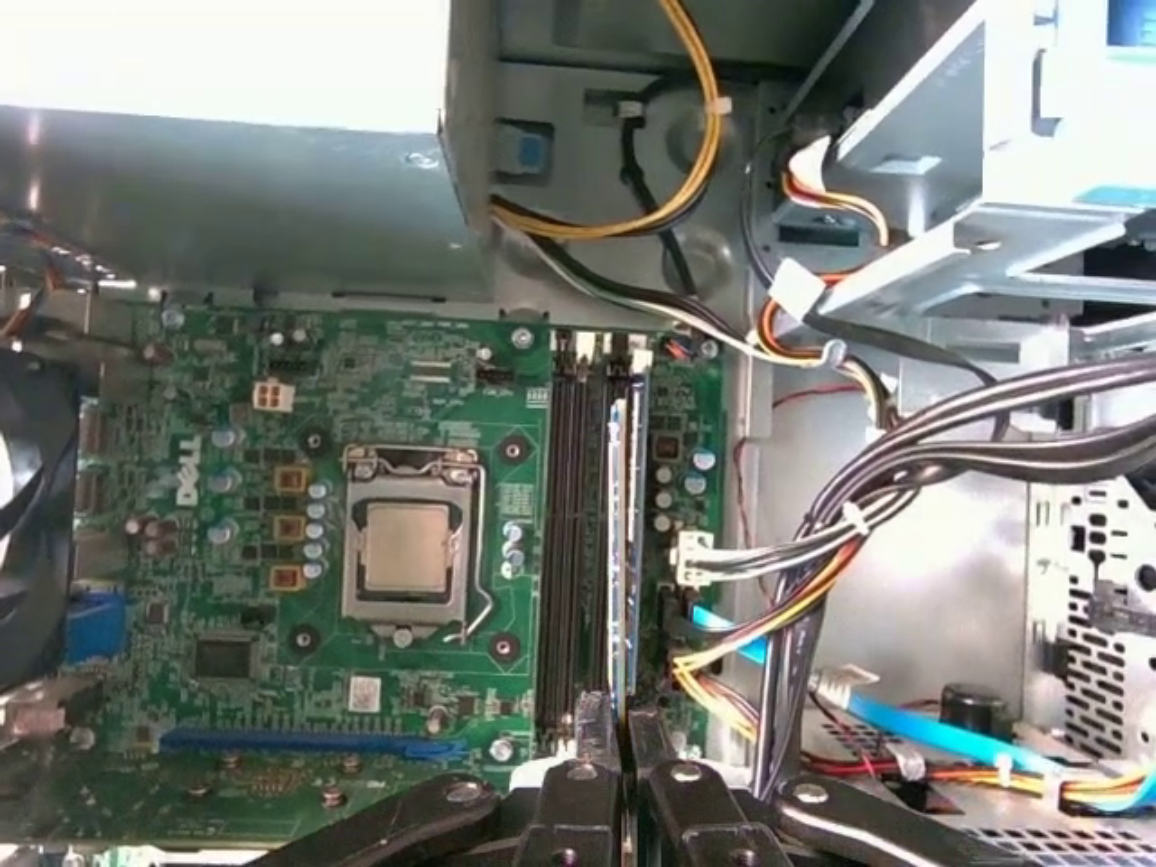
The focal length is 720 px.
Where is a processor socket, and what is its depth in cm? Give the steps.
Pixel: (416, 510)
Edge pixels: (411, 629), (414, 448)
Size in the image = √((414 − 411)² + (629 − 448)²) = 181 px
Actual size ≈ 6.8 cm
Depth = focal length × actual size / size in the image = 720 × 6.8 / 181 = 27.0 cm
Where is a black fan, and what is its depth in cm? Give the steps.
Pixel: (38, 389)
Edge pixels: (39, 358), (39, 676)
Size in the image = 676 − 358 = 318 px
Actual size ≈ 9.2 cm
Depth = focal length × actual size / size in the image = 720 × 9.2 / 318 = 20.8 cm
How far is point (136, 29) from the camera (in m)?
0.13
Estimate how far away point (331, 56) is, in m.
0.13
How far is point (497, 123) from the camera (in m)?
0.28
